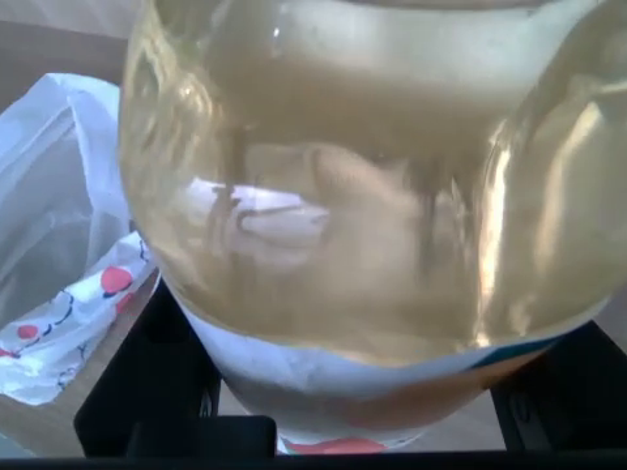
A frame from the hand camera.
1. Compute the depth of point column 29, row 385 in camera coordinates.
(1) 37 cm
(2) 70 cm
(1)
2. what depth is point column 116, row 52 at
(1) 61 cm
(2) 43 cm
(1)
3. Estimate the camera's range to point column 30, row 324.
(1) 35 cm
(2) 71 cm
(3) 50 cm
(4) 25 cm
(1)
